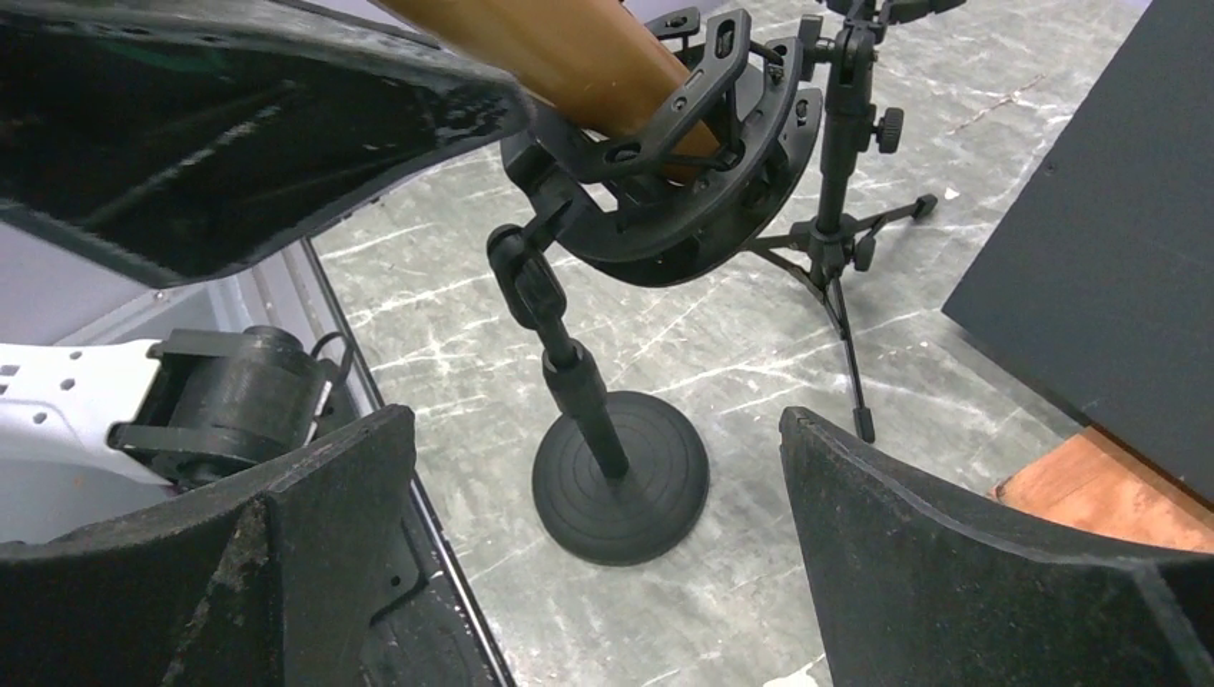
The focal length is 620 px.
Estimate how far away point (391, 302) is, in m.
0.505
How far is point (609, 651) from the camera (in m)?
0.339
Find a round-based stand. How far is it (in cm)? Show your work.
Location: (617, 521)
Endpoints: (542, 518), (702, 442)
Size in pixels = sqrt((702 - 542)^2 + (518 - 442)^2) = 177 px
Actual size: about 10.8 cm
Distance from the camera = focal length * actual size / size in pixels = 620 * 10.8 / 177 = 37.8 cm
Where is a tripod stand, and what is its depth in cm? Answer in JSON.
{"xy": [836, 236], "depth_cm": 37.1}
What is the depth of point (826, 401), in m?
0.393
